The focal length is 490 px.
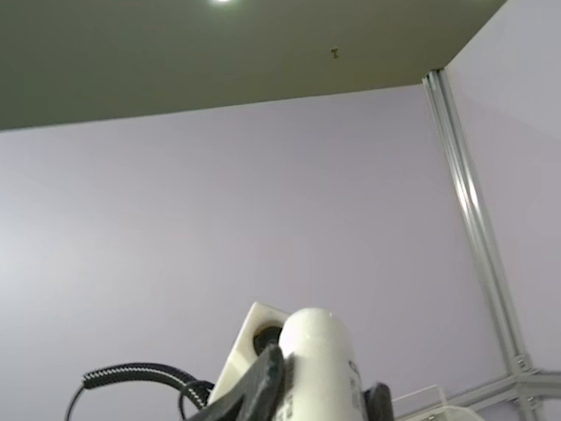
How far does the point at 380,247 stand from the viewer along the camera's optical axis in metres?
0.829

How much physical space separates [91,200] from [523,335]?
72.4cm

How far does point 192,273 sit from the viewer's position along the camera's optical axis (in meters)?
0.749

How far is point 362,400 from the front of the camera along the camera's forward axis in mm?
122

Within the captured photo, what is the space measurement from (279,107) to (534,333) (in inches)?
21.89

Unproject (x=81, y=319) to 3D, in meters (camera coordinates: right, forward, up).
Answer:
(-0.271, 0.700, -0.144)

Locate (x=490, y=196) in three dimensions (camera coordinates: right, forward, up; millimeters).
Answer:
(368, 836, 20)

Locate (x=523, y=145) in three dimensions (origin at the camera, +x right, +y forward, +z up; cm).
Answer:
(37.9, 75.2, 9.2)

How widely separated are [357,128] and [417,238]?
209 millimetres

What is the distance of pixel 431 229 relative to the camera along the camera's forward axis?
86.2 cm

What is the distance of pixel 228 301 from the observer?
750mm

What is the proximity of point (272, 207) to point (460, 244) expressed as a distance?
0.345 m

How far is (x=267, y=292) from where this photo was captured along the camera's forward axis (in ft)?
2.513

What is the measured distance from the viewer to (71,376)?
67.6 centimetres

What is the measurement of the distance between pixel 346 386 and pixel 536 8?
0.735 m

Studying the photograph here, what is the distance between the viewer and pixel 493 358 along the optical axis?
32.25 inches

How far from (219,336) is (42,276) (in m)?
0.253

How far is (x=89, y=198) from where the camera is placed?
0.748 m
